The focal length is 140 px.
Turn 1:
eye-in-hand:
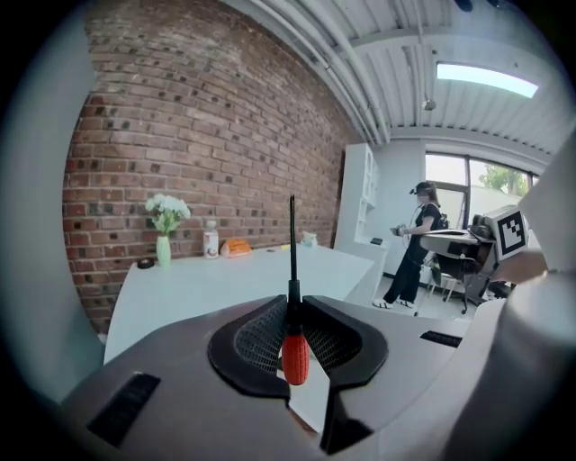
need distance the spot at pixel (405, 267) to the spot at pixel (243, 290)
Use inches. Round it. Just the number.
69

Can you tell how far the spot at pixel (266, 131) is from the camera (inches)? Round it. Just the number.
30

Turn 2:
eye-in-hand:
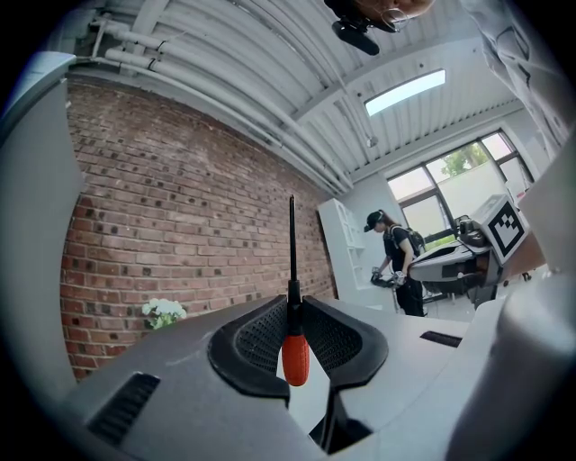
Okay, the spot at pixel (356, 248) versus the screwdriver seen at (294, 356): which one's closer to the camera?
screwdriver seen at (294, 356)

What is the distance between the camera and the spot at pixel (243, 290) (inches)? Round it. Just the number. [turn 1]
16

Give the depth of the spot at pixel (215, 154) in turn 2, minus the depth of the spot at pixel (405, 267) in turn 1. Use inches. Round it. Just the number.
-15

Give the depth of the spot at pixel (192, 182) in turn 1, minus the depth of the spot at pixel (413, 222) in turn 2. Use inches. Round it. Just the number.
-63

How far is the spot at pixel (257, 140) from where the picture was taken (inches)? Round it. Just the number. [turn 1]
29

